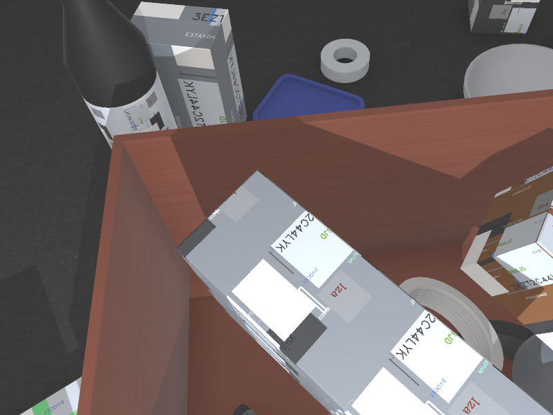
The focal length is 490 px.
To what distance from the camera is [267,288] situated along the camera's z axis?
227 mm

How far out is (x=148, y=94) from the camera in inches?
18.62

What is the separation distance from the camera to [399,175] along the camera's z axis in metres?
0.406

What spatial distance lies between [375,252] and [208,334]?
192mm

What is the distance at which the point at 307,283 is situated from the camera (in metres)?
0.227

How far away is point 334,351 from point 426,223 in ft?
0.959

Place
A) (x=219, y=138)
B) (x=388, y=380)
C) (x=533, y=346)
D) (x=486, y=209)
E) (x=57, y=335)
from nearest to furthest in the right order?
1. (x=388, y=380)
2. (x=219, y=138)
3. (x=533, y=346)
4. (x=486, y=209)
5. (x=57, y=335)

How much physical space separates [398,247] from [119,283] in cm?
30.6

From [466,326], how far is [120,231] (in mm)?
286

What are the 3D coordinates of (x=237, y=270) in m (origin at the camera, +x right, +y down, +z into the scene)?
(-0.018, 0.030, 0.231)

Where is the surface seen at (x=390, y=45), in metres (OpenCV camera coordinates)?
(0.160, -0.227, 0.697)

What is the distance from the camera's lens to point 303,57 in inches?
27.48

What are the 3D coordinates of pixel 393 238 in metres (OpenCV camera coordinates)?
(0.118, 0.031, 0.499)

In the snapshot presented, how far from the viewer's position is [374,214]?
1.500 feet

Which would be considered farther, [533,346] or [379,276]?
[533,346]

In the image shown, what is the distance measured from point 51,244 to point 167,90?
220 millimetres

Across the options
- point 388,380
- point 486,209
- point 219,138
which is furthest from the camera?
point 486,209

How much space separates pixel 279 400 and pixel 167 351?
11.8cm

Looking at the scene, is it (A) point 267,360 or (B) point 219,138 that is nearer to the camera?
(B) point 219,138

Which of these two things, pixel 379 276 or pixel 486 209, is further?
pixel 486 209

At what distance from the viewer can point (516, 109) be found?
349 millimetres

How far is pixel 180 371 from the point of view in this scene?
1.454 feet

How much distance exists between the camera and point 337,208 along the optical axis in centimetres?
44.3
